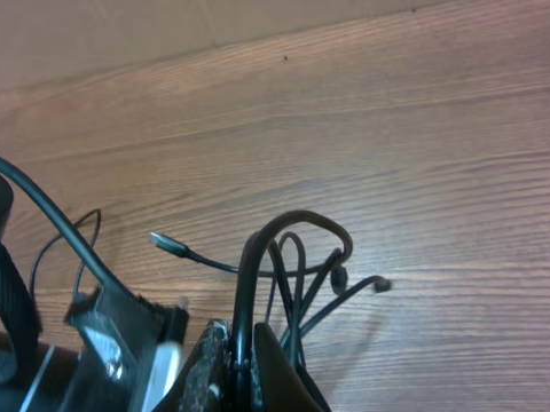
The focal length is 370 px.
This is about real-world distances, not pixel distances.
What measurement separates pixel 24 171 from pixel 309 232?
46.5 centimetres

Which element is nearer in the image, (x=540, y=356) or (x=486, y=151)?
(x=540, y=356)

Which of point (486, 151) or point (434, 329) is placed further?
point (486, 151)

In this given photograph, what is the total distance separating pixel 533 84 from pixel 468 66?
7.6 centimetres

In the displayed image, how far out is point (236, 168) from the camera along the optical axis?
49.7cm

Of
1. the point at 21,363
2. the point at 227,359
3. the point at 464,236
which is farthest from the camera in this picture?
the point at 464,236

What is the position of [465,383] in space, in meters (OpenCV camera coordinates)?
(0.179, 0.168, 0.362)

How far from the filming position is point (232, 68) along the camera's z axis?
567mm

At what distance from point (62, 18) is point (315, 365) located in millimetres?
589

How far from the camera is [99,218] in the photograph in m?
0.505

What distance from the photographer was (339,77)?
524mm

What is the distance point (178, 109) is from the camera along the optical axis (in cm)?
55.5

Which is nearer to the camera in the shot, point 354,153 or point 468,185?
point 468,185

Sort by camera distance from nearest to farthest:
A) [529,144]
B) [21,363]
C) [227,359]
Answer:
1. [227,359]
2. [21,363]
3. [529,144]

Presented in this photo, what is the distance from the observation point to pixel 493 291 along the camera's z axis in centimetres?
38.9

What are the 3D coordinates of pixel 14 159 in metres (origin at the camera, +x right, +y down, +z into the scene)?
(-0.428, -0.076, 0.577)

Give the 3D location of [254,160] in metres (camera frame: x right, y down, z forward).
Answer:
(-0.027, -0.060, 0.496)

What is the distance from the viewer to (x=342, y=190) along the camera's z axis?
18.05 inches

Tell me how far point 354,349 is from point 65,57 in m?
0.619

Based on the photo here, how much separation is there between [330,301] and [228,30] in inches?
16.77

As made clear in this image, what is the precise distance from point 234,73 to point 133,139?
0.183 meters

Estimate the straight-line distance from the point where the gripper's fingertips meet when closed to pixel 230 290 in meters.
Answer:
0.348

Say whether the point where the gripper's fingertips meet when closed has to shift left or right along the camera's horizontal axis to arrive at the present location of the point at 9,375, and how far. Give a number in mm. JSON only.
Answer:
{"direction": "left", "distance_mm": 106}

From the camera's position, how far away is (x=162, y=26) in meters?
0.551

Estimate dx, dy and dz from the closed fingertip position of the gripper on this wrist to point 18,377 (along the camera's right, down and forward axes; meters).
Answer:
(-0.103, 0.040, 0.057)

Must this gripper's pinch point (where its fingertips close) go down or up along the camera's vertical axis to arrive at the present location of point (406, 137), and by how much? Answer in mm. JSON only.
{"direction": "up", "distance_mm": 119}

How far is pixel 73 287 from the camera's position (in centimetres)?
46.9
